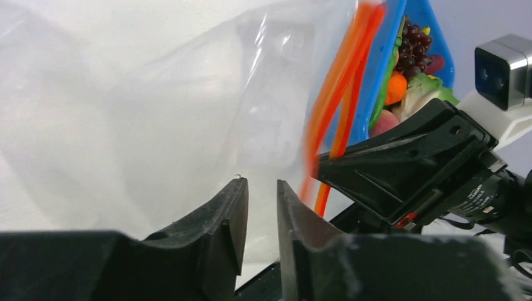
I need to center on the blue bin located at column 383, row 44. Shift left or right?
(a) right
(b) left

(a)

After a 0.9 m push forward along its pointing axis, is the end effector still shy of the blue bin?
(a) No
(b) Yes

(a)

